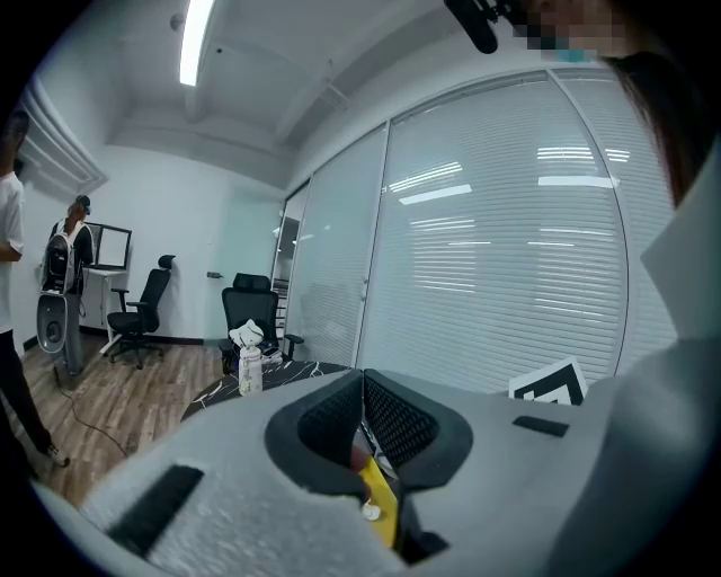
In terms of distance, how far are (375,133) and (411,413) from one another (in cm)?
160.5

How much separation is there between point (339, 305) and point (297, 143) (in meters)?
3.19

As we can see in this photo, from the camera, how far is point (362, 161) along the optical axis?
1.12 metres

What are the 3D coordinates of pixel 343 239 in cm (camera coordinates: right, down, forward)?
(-11.9, -32.8, 114.0)

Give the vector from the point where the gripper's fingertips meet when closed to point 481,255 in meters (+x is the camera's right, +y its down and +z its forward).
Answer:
(0.443, -0.172, 0.440)

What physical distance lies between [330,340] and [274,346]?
62.7cm

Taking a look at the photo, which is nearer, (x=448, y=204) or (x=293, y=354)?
(x=448, y=204)

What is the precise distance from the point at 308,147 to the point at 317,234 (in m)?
1.93

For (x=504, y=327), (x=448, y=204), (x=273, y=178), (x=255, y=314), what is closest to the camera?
(x=504, y=327)

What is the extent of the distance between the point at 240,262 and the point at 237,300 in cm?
110.4

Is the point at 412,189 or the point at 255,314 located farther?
the point at 255,314

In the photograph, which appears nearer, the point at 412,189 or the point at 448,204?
the point at 448,204

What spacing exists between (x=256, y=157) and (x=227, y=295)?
2.29 m

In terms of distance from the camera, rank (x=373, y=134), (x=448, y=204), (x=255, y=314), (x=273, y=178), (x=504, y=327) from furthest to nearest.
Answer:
(x=273, y=178) > (x=255, y=314) > (x=373, y=134) > (x=448, y=204) > (x=504, y=327)

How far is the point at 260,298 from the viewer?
148.7cm

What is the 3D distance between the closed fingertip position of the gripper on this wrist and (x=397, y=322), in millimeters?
692

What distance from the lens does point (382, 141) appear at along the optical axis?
3.231 feet

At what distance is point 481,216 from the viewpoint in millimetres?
554

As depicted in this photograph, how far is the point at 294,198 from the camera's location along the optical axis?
2425 millimetres

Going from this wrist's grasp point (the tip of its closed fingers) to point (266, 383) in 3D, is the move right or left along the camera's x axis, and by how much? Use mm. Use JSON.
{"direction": "left", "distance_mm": 371}

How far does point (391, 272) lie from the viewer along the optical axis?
2.725ft

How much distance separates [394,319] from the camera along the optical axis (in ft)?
2.58

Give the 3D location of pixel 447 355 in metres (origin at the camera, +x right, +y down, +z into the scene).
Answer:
(0.339, 0.266, 0.592)

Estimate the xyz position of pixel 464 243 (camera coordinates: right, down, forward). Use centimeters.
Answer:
(41.0, -17.0, 59.7)

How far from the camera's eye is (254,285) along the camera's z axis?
4.831 feet

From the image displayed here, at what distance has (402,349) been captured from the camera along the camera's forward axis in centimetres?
73.3

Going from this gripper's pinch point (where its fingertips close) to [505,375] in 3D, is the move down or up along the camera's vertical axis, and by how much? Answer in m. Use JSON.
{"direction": "down", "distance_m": 0.249}
